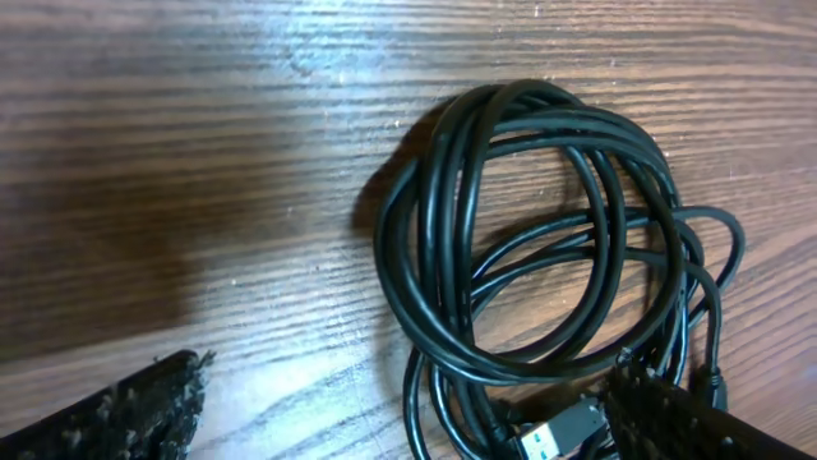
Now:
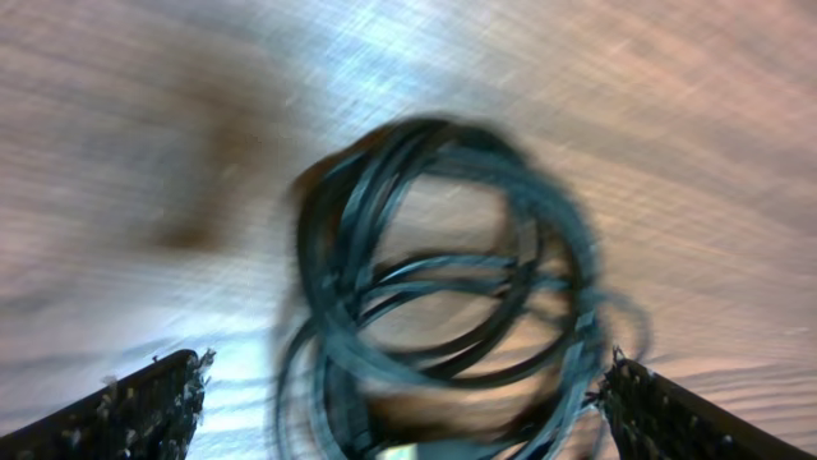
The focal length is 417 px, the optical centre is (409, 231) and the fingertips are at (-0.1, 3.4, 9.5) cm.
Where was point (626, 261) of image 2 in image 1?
[694, 165]
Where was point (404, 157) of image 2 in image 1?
[462, 151]
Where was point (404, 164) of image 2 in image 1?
[464, 159]
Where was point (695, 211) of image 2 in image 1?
[752, 89]
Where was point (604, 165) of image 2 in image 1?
[651, 73]
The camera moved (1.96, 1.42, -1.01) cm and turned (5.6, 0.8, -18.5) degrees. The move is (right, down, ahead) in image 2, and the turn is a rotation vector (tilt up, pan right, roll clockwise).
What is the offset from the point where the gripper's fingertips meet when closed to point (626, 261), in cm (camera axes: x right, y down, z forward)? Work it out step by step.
In image 1: (694, 165)
Lens distortion: small
Without the rotation = (694, 165) rotated by (-5.6, -0.8, 18.5) degrees = (685, 298)
Parallax in x = 685 − 626 = 59 px
Pixels from centre = 685 − 409 = 276 px
Depth = (focal length × move right − pixels from centre × move ahead) / parallax = (417 × 1.96 − 276 × (-1.01)) / 59 = (817.32 − (-278.76)) / 59 = 1096.08 / 59 = 18.6 cm
Right of the camera = (x − centre x) × depth / focal length = (626 − 409) × 18.6 / 417 = 9.7 cm
Down from the camera = (y − centre y) × depth / focal length = (261 − 231) × 18.6 / 417 = 1.3 cm
From the fingertips = (right, down, depth) − fingertips = (9.7, 1.3, 18.6) − (-0.1, 3.4, 9.5) = (9.8, -2.1, 9.1) cm
Between the fingers? no
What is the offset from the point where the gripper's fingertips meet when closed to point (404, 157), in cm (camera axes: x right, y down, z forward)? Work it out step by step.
In image 1: (462, 151)
Lens distortion: small
Without the rotation = (462, 151) rotated by (-5.6, -0.8, 18.5) degrees = (471, 212)
Parallax in x = 471 − 404 = 67 px
Pixels from centre = 471 − 409 = 62 px
Depth = (focal length × move right − pixels from centre × move ahead) / parallax = (417 × 1.96 − 62 × (-1.01)) / 67 = (817.32 − (-62.62)) / 67 = 879.94 / 67 = 13.1 cm
Right of the camera = (x − centre x) × depth / focal length = (404 − 409) × 13.1 / 417 = -0.2 cm
Down from the camera = (y − centre y) × depth / focal length = (157 − 231) × 13.1 / 417 = -2.3 cm
From the fingertips = (right, down, depth) − fingertips = (-0.2, -2.3, 13.1) − (-0.1, 3.4, 9.5) = (-0.1, -5.7, 3.6) cm
Between the fingers? no
